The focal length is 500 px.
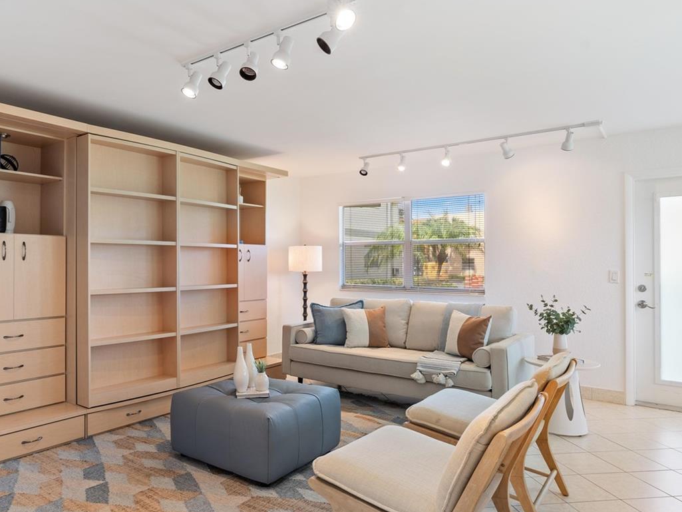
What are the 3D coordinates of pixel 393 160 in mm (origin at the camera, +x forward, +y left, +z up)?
(5876, -577, 1100)

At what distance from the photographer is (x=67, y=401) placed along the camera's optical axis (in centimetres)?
361

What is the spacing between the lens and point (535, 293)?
5389mm

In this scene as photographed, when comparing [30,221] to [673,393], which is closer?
[30,221]

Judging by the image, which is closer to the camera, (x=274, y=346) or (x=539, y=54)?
(x=539, y=54)

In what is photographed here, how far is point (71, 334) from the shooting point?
359cm

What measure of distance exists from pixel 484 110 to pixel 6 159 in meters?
3.62

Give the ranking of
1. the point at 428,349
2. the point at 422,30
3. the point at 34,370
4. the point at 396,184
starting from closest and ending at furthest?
the point at 422,30, the point at 34,370, the point at 428,349, the point at 396,184

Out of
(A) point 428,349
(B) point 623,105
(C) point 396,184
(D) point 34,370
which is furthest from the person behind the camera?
(C) point 396,184

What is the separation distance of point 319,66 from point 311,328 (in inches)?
113

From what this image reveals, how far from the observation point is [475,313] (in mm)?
4856

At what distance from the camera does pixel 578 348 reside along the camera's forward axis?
5179 mm

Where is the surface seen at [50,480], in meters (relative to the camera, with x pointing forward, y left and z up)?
(2.78, 1.72, -1.33)

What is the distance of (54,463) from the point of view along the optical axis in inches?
119

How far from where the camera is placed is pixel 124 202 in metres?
4.08

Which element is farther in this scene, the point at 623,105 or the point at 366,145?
the point at 366,145

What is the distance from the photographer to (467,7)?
2.44 meters

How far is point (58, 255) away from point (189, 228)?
137cm

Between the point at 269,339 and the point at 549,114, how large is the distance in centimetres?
409

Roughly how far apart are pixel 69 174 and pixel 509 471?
11.5ft

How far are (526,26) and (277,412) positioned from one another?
2.47m

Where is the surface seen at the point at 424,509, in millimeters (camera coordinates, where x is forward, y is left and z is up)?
(1790, -279, -878)

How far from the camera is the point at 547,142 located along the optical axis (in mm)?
5216
